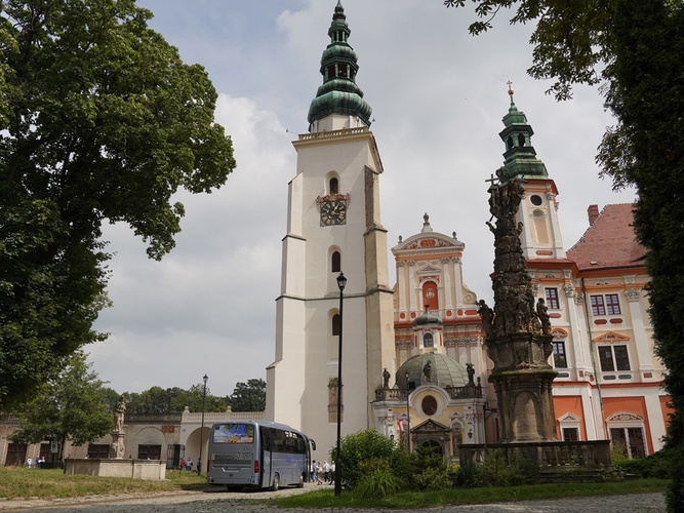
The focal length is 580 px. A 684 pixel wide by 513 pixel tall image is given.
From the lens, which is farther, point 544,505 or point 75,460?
point 75,460

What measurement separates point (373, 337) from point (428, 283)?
16459mm

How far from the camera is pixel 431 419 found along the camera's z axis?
1480 inches

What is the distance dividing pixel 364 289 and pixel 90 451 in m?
34.8

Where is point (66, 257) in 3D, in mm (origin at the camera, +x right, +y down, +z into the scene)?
(-7210, 14, 15218)

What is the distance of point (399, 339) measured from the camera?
46808mm

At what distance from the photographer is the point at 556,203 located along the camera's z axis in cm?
3955

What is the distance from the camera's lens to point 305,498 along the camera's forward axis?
13836mm

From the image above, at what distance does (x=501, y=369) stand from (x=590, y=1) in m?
9.96

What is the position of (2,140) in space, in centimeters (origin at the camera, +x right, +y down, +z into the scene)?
(-787, -270, 1351)

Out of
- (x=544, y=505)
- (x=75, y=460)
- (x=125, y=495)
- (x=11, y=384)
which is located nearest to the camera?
(x=544, y=505)

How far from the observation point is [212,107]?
1735 centimetres

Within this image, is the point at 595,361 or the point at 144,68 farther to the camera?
the point at 595,361

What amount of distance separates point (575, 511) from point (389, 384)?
25.2m

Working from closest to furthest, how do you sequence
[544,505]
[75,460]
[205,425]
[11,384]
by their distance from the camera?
[544,505] → [11,384] → [75,460] → [205,425]

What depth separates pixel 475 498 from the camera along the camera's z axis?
1188cm

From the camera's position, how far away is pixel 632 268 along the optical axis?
36108mm

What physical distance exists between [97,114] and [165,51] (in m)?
3.30

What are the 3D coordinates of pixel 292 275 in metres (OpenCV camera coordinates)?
(-2.98, 1.15, 35.28)

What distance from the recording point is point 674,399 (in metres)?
6.30

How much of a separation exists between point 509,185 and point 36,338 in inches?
550

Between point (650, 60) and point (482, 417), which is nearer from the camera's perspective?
point (650, 60)

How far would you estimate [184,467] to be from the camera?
45.2 metres
